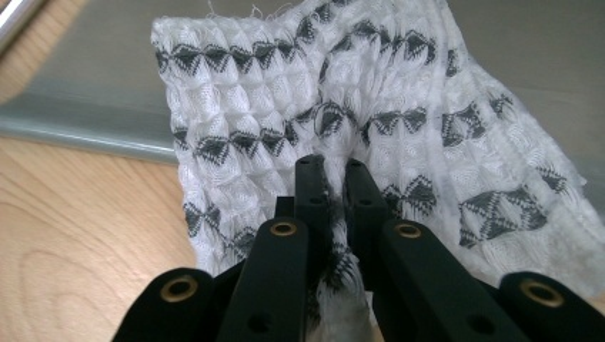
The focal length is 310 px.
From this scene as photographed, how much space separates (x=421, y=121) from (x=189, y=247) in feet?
0.331

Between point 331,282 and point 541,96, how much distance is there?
14.6cm

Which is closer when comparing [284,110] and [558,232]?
[558,232]

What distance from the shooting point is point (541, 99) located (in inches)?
5.87

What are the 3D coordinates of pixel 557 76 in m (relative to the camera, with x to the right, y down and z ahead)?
(0.130, -0.048, 0.156)

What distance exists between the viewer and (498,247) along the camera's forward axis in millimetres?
98

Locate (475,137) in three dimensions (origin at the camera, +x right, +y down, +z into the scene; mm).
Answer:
(69, -13, 123)

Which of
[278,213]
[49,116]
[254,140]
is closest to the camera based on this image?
[278,213]

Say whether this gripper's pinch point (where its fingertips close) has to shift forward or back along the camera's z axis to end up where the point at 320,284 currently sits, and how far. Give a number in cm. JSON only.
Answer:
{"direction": "back", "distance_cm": 3.2}

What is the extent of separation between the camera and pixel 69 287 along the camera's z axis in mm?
109

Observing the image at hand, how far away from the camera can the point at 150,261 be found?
11.3cm

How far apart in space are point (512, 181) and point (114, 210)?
0.149 m

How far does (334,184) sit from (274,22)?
0.095 m

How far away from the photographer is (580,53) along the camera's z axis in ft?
0.532

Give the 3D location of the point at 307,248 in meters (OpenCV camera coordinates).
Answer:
(0.001, 0.017, 0.067)

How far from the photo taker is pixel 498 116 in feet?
0.418

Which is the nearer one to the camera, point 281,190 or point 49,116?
point 281,190

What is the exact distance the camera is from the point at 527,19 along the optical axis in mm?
172

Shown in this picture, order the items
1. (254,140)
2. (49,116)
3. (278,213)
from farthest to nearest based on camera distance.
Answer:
1. (49,116)
2. (254,140)
3. (278,213)

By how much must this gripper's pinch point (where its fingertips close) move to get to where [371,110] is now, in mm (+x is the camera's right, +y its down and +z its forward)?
(21, -32, 20)

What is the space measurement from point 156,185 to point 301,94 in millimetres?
71

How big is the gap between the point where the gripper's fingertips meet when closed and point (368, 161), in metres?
0.020

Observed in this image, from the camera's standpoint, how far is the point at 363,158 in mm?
119

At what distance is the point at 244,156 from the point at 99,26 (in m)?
0.124

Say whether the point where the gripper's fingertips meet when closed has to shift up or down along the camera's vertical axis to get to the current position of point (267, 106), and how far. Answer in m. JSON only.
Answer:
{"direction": "up", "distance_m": 0.033}

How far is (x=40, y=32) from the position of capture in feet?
0.533
